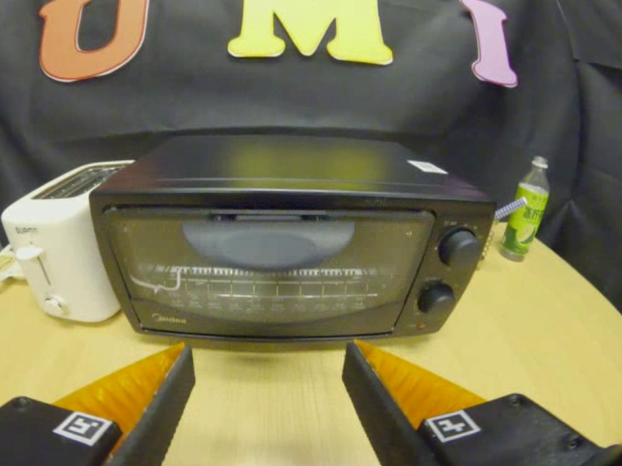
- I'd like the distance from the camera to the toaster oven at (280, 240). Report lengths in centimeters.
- approx. 21.8 cm
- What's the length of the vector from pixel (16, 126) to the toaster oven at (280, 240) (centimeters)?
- approx. 71.6 cm
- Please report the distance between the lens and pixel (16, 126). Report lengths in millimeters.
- approx. 431 mm
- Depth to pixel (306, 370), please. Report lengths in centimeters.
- approx. 27.8 cm
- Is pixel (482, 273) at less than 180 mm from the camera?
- nope
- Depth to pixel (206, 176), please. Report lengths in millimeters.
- approx. 226 mm
